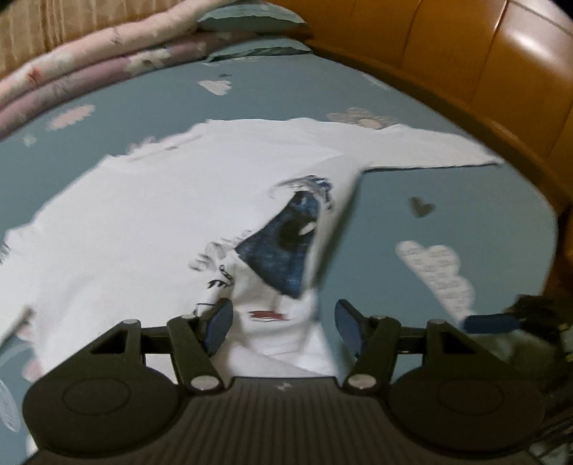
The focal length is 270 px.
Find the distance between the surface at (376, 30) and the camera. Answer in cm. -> About 64.1 cm
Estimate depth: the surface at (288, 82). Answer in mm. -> About 602 mm
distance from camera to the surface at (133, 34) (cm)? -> About 57.6 cm
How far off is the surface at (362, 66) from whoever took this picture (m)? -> About 0.748 m
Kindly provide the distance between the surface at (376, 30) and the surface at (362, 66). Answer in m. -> About 0.151 m
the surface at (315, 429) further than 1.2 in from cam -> Yes
